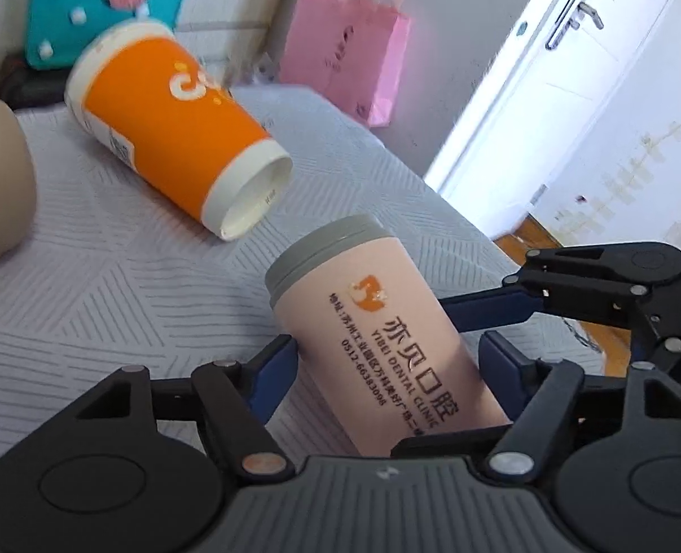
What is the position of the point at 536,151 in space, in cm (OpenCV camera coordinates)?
(61.7, -39.3, 118.8)

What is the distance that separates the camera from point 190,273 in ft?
0.68

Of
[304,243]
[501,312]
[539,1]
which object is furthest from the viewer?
[539,1]

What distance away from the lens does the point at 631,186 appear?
1.32 metres

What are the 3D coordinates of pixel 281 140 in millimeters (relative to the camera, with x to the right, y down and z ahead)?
(-49, -109, 324)

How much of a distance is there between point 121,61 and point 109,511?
0.749 feet

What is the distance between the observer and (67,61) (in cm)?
53.7

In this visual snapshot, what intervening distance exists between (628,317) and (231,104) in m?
0.22

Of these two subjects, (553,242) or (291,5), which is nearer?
(291,5)

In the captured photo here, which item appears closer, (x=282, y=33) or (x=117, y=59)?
(x=117, y=59)

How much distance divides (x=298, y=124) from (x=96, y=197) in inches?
7.74

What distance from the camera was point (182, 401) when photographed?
3.68 inches

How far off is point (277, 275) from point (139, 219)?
4.44 inches

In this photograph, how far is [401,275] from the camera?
14.6 centimetres

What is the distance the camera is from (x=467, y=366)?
0.14 metres

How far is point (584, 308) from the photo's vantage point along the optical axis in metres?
0.16

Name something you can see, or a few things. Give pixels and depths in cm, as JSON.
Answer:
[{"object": "pink cup", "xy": [380, 330], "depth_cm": 14.0}, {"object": "orange cup", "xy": [177, 127], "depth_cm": 19.4}, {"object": "worktop", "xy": [98, 302], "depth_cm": 17.5}]

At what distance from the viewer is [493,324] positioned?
182mm
